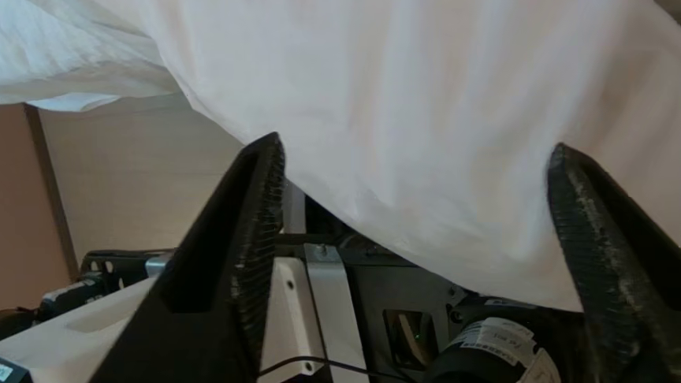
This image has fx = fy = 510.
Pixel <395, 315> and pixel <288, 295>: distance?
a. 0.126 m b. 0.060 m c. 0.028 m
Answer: a.
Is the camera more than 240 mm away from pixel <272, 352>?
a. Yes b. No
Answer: a.
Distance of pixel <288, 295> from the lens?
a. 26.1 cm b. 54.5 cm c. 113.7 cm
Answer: b.
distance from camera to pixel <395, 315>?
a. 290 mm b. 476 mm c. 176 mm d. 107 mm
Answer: b.
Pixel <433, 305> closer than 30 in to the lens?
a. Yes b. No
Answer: a.
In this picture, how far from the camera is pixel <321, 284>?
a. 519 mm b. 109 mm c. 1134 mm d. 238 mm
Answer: a.
